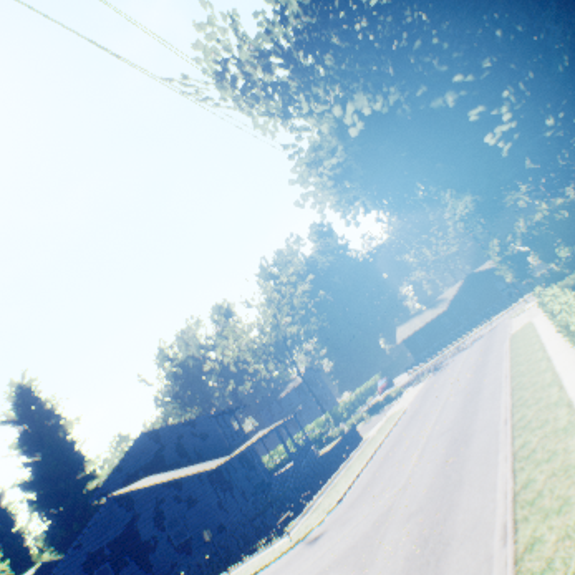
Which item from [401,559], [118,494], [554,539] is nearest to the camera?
[554,539]

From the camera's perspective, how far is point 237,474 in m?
43.9

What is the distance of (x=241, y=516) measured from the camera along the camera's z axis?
39124 mm

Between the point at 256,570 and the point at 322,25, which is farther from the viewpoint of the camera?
the point at 256,570

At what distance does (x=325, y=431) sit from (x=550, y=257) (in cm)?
3993

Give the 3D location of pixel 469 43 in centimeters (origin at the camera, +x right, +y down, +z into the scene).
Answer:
(527, -707, 1441)

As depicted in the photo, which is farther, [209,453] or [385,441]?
[209,453]

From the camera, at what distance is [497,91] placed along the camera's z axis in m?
16.1

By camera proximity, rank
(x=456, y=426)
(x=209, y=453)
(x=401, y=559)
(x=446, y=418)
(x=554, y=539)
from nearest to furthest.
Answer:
1. (x=554, y=539)
2. (x=401, y=559)
3. (x=456, y=426)
4. (x=446, y=418)
5. (x=209, y=453)

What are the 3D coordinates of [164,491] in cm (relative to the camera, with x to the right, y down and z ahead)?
(-766, 1251, 3551)

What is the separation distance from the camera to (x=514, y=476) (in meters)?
12.6

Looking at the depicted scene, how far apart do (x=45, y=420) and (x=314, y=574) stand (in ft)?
176

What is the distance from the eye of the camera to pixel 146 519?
35332 mm

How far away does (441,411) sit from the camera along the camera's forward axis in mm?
28367

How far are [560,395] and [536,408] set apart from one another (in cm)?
87

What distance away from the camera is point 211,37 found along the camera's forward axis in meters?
14.2

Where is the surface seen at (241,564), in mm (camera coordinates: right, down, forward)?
(-2084, 12455, 26256)

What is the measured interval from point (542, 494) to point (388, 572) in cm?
419

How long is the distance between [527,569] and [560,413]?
6836mm

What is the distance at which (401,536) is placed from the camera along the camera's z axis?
1457 centimetres

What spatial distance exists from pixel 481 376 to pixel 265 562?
15.1 meters

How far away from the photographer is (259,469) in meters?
51.3

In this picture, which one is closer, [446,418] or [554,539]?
[554,539]
